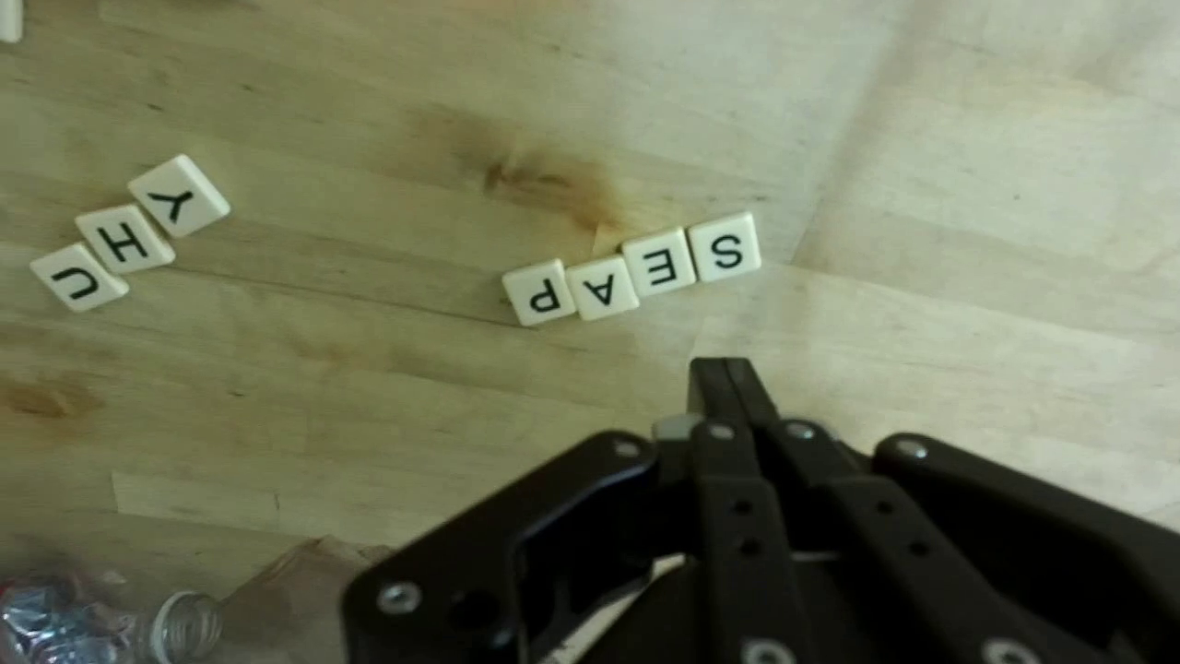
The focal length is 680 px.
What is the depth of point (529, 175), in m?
0.19
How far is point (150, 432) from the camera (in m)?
0.24
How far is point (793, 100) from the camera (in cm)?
17.8
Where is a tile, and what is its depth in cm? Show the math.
Pixel: (602, 288)
Opposite edges: (573, 298), (631, 278)
Apparent size = sqrt((631 - 573)**2 + (298 - 278)**2) = 61 px
Actual size ~ 1.9 cm
Depth = focal length * actual size / apparent size = 680 * 1.9 / 61 = 21.2 cm
